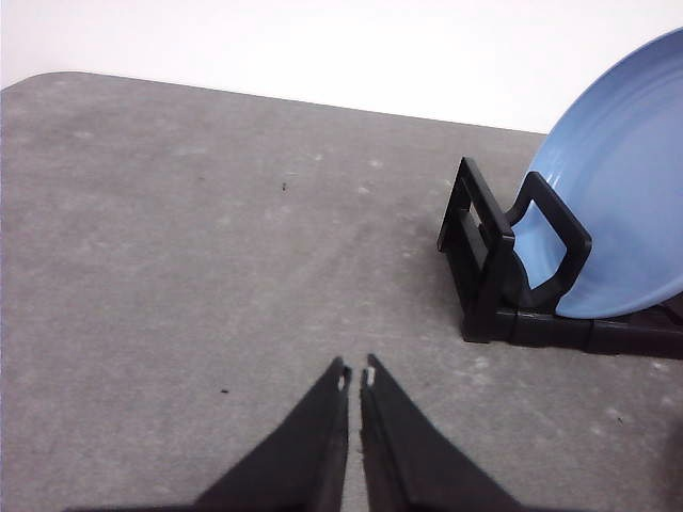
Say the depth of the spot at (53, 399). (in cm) 23.5 centimeters
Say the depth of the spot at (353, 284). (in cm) 34.5 centimeters
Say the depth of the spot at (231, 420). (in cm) 23.8 centimeters
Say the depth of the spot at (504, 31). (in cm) 64.3 centimeters
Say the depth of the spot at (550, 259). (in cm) 34.4 centimeters
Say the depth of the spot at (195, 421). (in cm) 23.5 centimeters
